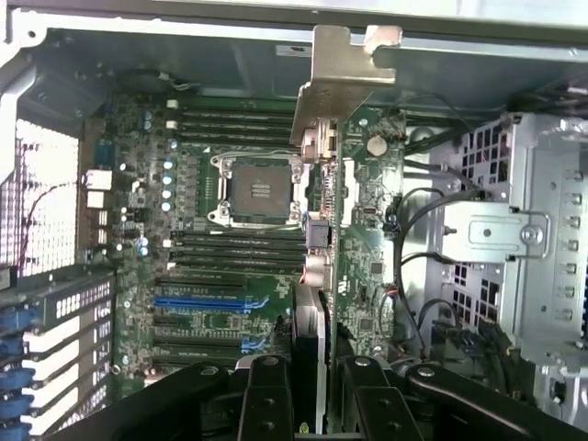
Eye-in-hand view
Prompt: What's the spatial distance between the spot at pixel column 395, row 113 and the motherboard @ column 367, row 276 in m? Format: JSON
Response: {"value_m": 0.167}

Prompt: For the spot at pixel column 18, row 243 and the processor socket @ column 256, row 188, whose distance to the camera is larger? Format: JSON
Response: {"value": "processor socket @ column 256, row 188"}

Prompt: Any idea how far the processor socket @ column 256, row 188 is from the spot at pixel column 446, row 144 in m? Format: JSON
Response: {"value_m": 0.207}

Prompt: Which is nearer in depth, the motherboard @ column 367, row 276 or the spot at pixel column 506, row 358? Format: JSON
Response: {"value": "spot at pixel column 506, row 358"}

